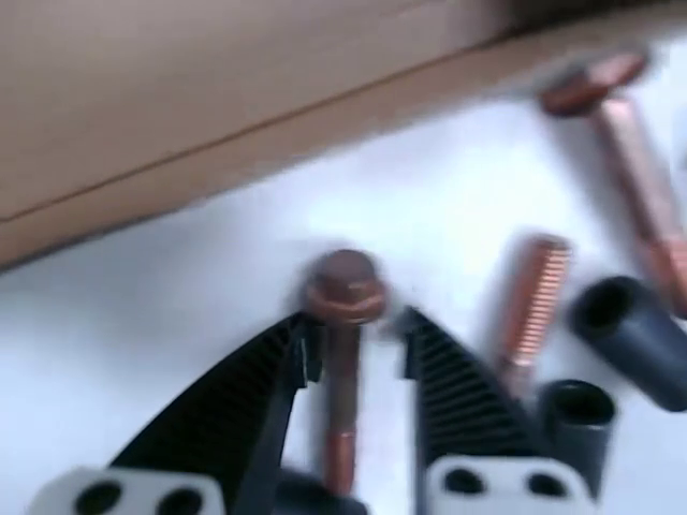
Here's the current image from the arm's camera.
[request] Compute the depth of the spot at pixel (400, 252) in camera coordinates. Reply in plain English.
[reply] The camera is 11.1 cm from the spot at pixel (400, 252).
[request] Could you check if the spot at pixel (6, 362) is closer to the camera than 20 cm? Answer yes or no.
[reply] yes
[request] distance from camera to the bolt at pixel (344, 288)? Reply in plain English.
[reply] I'd estimate 10.9 cm.
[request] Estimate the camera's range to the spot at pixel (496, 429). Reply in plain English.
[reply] It's 8.8 cm away.
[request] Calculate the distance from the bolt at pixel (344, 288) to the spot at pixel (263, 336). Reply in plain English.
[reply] About 2.3 cm, straight-line.
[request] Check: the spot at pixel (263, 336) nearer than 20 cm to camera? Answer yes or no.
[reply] yes
